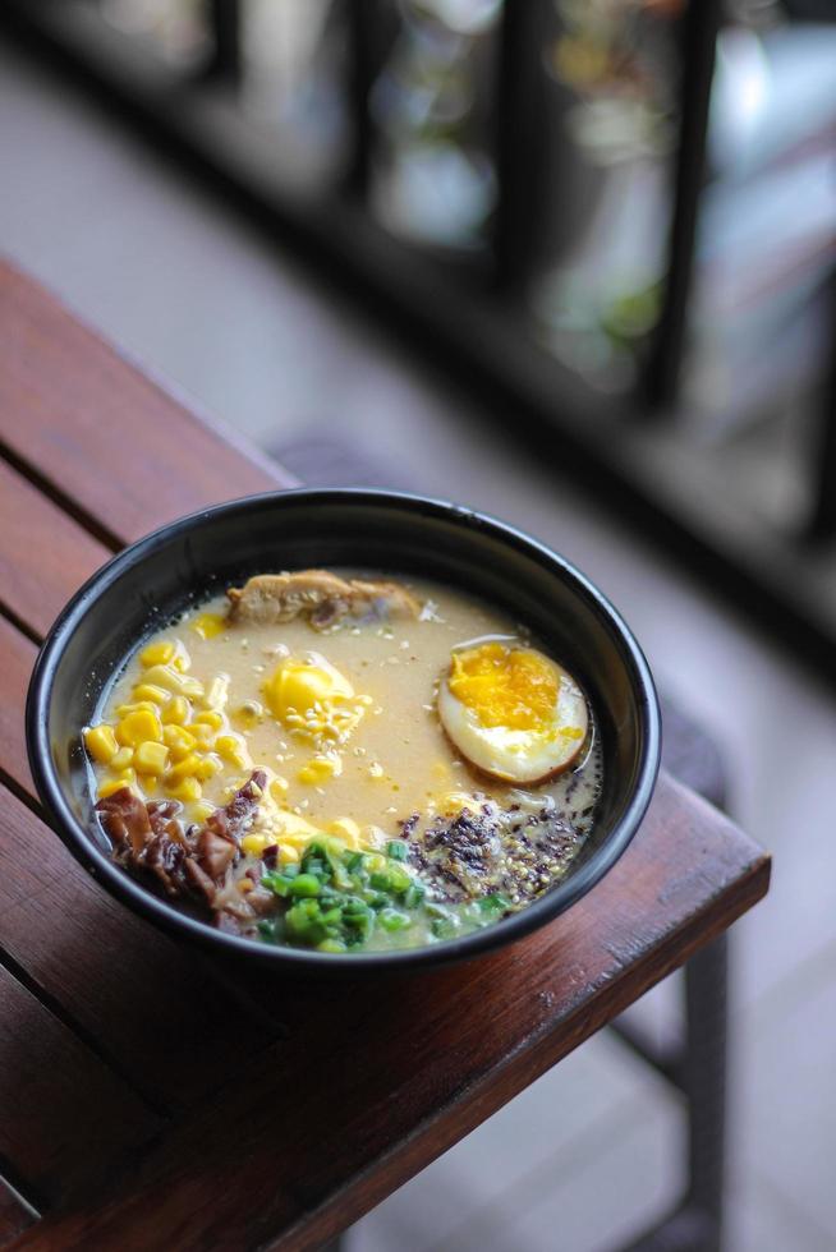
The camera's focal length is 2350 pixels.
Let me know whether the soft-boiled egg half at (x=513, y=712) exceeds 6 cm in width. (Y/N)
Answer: N
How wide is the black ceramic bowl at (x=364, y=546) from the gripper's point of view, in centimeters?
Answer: 18 cm
